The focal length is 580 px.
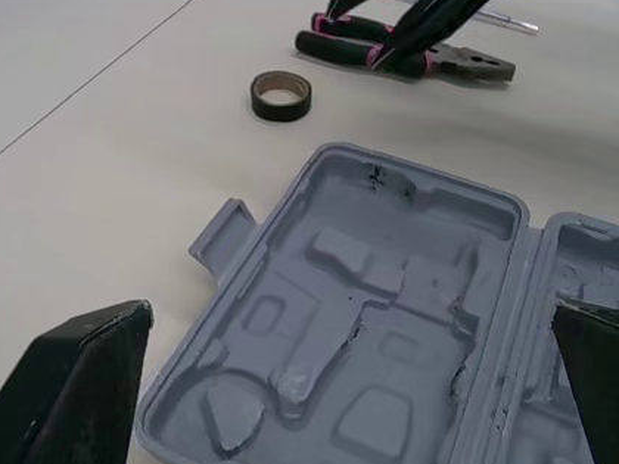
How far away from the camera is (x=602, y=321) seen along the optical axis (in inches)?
3.31

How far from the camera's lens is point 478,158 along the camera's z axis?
358 mm

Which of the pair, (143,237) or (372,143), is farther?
(372,143)

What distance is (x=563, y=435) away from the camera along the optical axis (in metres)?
0.229

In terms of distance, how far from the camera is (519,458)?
22.1 cm

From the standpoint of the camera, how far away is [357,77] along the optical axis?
0.419 m

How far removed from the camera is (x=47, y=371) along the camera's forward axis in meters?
0.068

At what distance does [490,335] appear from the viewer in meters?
0.250

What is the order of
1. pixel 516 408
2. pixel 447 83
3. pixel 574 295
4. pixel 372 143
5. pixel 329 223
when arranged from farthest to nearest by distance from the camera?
pixel 447 83 > pixel 372 143 > pixel 329 223 > pixel 574 295 > pixel 516 408

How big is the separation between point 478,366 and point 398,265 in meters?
0.066

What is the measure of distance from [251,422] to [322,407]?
30 mm

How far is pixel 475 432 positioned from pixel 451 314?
61mm

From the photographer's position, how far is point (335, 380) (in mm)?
243

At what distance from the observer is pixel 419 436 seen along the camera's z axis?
0.228 meters

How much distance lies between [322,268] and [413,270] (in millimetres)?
45

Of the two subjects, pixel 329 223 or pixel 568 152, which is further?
pixel 568 152

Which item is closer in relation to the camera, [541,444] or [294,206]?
[541,444]

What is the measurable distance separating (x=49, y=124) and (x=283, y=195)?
0.173 m

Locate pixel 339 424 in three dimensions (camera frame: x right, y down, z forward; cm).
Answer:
(1.2, 7.8, 23.0)

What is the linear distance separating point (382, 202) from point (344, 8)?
120mm

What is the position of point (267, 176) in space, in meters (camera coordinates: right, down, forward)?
(-0.024, -0.032, 0.339)

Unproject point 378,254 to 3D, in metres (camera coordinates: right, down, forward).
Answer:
(0.034, 0.011, 0.292)

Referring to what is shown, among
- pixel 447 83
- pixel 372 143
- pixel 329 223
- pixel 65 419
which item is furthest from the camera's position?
pixel 447 83
